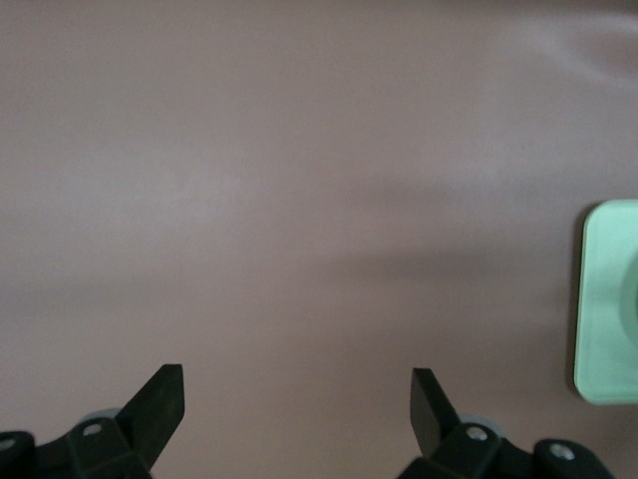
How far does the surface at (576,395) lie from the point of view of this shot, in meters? That's 0.516 m.
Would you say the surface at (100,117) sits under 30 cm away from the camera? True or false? False.
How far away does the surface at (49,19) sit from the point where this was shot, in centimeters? Roughly 44.1 cm.
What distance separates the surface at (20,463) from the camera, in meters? Close to 0.096 m.
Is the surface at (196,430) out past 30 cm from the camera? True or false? True.
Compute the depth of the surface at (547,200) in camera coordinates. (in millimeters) Approximately 484 mm.
